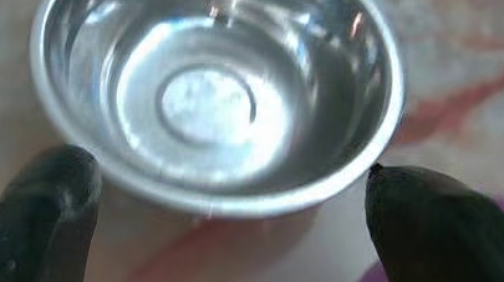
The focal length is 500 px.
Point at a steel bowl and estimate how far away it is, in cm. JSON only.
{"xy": [210, 54], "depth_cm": 25.4}
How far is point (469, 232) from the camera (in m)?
0.07
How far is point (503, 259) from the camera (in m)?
0.06
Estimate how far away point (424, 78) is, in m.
0.27
